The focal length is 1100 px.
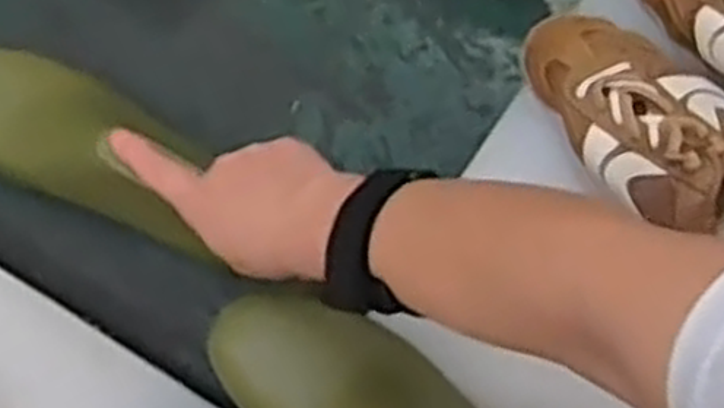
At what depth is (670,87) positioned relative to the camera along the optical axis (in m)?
0.62

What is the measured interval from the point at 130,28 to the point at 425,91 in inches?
7.83

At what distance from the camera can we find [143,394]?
0.65 metres

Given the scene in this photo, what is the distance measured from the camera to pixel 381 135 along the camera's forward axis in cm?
73.3

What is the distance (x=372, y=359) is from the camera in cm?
60.0

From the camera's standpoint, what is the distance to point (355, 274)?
19.47 inches

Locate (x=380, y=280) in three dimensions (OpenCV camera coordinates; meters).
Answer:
(0.009, 0.033, 0.487)

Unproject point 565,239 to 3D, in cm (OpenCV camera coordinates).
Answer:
(7.4, 1.3, 39.7)

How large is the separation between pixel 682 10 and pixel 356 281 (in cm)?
27.7

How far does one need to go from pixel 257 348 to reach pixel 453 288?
18.9 cm

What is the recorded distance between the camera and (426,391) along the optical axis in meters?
0.59

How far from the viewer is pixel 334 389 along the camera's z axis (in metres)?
0.59

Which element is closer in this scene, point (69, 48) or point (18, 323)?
point (18, 323)

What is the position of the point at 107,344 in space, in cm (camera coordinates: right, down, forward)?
(-14.1, 7.9, 66.4)

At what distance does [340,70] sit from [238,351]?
0.22 m

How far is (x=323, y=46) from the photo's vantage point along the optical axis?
0.75 meters

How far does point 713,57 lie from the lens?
618 millimetres

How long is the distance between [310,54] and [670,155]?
0.27 metres

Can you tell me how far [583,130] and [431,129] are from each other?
0.459 feet
